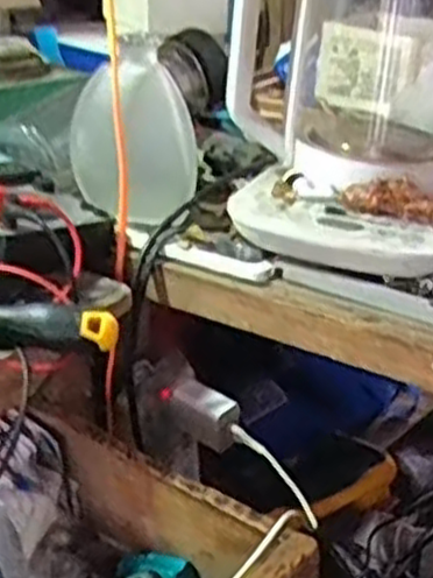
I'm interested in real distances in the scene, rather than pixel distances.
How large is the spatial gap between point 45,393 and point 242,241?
17.4 cm

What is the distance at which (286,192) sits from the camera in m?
0.621

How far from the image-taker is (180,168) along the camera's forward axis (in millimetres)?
631

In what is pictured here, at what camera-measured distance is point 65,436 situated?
57.9 centimetres

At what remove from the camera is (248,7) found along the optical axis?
23.41 inches

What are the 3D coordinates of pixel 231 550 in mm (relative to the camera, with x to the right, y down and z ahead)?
(8, 165, 513)

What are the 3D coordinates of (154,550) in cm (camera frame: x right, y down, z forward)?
(-4.3, 17.8, 56.0)

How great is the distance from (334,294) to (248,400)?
0.349 m

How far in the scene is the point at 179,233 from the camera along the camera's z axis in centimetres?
61.9

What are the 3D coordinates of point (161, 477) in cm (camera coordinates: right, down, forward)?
(-3.6, 12.2, 53.7)

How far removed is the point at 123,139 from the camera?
2.062 ft

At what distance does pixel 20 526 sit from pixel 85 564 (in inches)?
3.50

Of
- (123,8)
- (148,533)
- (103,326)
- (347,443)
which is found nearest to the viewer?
(103,326)

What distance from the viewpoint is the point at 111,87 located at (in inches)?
24.33

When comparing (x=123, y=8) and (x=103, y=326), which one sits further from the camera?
(x=123, y=8)

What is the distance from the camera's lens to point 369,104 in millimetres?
722

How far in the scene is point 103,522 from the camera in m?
0.591

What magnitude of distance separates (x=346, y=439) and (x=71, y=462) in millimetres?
402

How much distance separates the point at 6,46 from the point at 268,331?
32.7cm

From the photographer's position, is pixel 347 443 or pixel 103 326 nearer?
pixel 103 326

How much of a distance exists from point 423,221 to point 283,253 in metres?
0.101

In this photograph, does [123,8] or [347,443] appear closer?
[123,8]

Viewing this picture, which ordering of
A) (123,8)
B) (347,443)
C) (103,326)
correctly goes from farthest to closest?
1. (347,443)
2. (123,8)
3. (103,326)
